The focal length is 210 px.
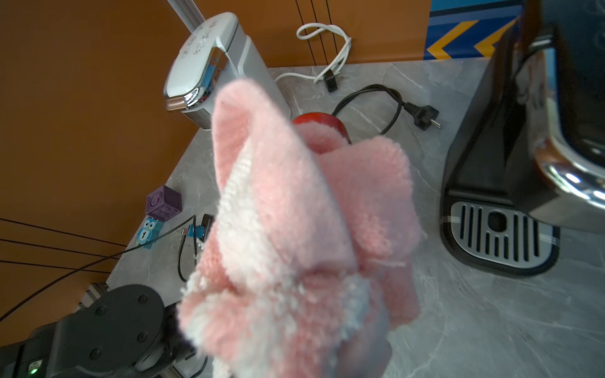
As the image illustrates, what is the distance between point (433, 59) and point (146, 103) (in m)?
0.732

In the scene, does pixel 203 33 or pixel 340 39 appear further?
pixel 340 39

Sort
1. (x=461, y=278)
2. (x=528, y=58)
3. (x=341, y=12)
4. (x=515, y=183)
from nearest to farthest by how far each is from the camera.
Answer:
(x=528, y=58) < (x=515, y=183) < (x=461, y=278) < (x=341, y=12)

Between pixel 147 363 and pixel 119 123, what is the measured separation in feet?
1.866

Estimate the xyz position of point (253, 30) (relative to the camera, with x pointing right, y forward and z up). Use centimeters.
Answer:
(-12.1, 61.0, 41.3)

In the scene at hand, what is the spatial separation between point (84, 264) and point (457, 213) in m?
0.817

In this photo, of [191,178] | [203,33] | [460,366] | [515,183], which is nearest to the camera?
[515,183]

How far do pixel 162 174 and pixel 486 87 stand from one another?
74.0cm

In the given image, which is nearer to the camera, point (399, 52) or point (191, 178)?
point (399, 52)

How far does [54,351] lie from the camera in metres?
0.143

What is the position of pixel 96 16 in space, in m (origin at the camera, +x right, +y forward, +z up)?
(-0.445, 0.472, 0.351)

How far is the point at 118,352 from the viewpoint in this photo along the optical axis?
151 millimetres

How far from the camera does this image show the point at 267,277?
0.159 ft

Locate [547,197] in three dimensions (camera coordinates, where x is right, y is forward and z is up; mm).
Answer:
(174, 146, -8)

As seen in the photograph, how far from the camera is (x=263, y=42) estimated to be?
63.2 centimetres

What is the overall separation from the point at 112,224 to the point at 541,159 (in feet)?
2.583

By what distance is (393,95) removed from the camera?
16.73 inches

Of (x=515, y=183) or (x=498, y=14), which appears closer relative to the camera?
(x=515, y=183)

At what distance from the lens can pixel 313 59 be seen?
0.610 m

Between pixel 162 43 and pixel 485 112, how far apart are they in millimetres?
740

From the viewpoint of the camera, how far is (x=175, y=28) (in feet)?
2.005

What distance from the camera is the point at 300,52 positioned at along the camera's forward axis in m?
0.610

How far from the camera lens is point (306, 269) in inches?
1.97
